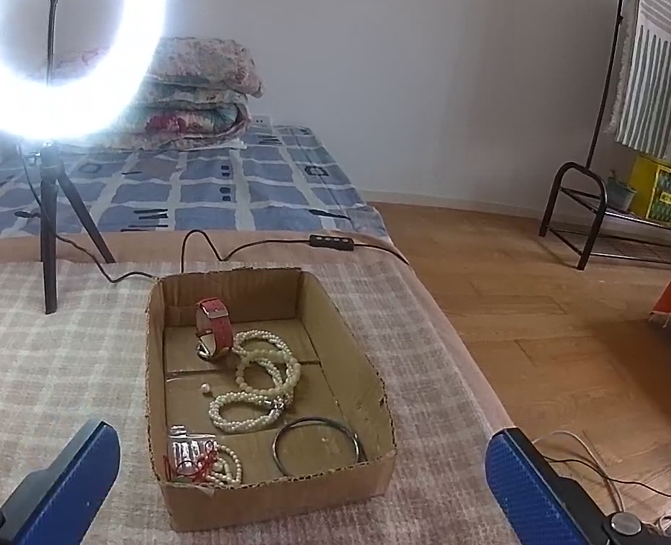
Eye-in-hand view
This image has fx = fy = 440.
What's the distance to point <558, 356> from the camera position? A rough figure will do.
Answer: 110 cm
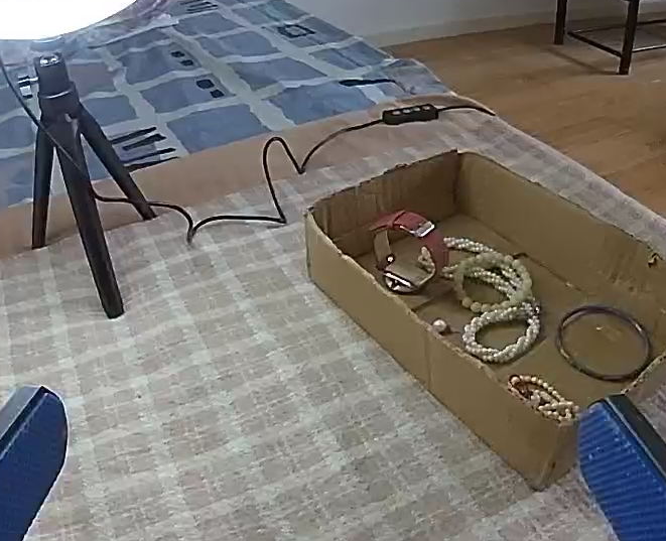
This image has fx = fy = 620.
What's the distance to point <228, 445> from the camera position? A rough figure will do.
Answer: 37 cm
